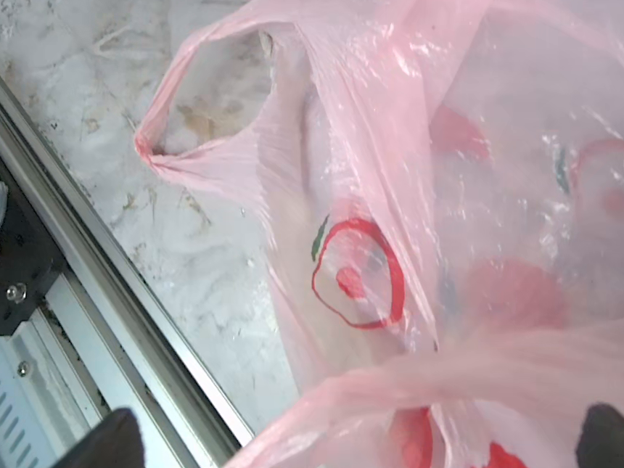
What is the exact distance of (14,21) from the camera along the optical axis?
1.536ft

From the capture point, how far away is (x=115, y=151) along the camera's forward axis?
1.255 feet

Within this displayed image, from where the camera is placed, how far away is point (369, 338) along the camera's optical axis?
0.26 m

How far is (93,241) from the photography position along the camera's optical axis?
384mm

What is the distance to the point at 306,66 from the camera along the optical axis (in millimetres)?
297

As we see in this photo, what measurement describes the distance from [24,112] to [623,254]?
1.544 feet

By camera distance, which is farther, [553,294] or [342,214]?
[342,214]

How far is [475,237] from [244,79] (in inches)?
7.37

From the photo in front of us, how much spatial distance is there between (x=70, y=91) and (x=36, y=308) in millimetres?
161

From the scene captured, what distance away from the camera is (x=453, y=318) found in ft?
0.83

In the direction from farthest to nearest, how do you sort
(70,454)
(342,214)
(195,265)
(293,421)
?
1. (195,265)
2. (342,214)
3. (293,421)
4. (70,454)

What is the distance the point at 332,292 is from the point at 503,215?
97mm

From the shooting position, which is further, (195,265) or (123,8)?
(123,8)

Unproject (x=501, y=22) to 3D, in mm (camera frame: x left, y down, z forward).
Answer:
(-106, -110, 250)

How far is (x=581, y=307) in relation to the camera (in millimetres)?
225

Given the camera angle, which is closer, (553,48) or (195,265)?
(553,48)

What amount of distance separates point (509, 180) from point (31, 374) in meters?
0.35

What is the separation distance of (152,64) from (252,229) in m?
0.16

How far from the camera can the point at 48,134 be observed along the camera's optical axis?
1.382 ft

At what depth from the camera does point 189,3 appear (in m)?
0.37

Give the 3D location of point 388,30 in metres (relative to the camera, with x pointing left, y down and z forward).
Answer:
(-0.045, -0.110, 0.266)

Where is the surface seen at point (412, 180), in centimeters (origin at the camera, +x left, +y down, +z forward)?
(-5.6, -2.8, 26.1)

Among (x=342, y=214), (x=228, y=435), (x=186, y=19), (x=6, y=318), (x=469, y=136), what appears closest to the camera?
(x=469, y=136)
